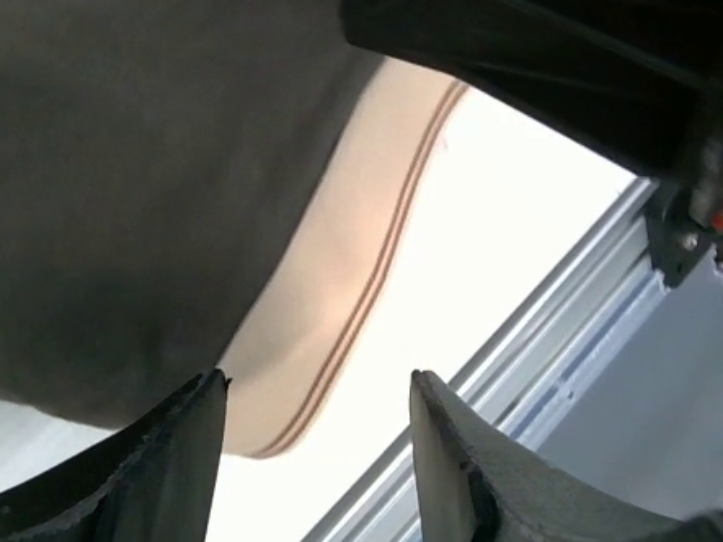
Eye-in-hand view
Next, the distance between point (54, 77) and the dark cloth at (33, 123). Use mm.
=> Roughly 11 mm
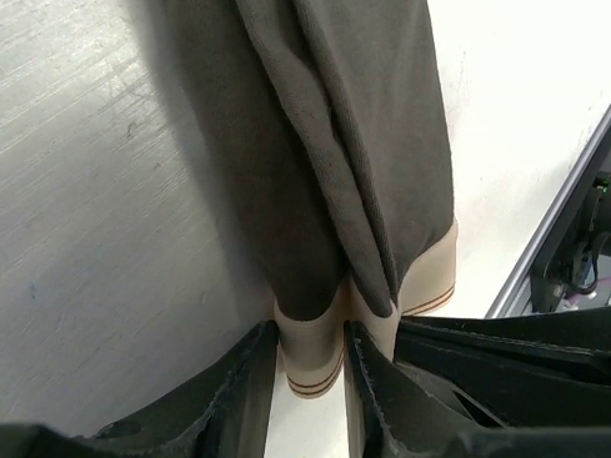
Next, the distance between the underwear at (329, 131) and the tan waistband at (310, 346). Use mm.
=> Roughly 65 mm
